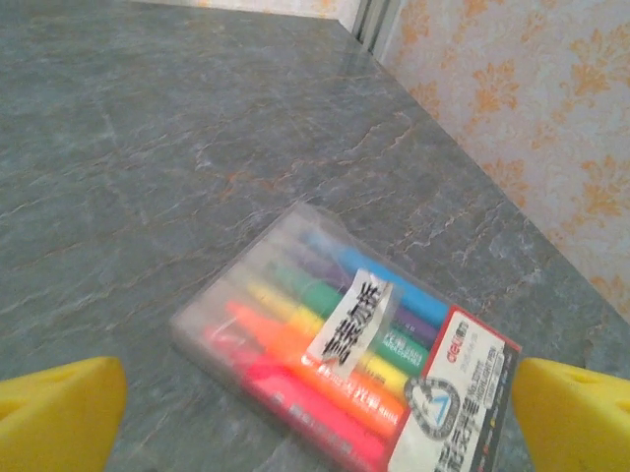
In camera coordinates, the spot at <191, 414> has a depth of 14.8cm.
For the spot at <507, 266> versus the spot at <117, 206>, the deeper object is the spot at <507, 266>.
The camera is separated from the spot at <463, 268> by 23.8cm.
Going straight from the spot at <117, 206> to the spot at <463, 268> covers 20.3cm.
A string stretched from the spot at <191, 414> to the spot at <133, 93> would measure 22.7cm.
